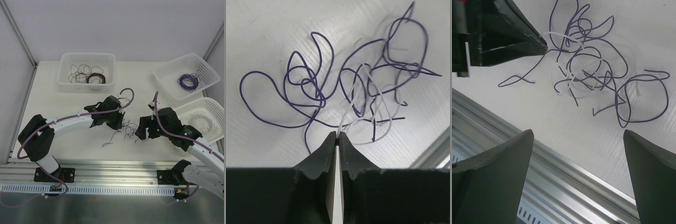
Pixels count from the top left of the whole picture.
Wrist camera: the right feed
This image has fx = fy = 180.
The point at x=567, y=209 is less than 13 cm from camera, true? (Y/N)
N
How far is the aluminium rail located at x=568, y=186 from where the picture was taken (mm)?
309 mm
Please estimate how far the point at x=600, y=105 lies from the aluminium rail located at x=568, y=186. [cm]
15.0 cm
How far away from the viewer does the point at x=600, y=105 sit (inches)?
10.7 in
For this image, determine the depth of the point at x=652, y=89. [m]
0.237 m
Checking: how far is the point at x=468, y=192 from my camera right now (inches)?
2.6 in
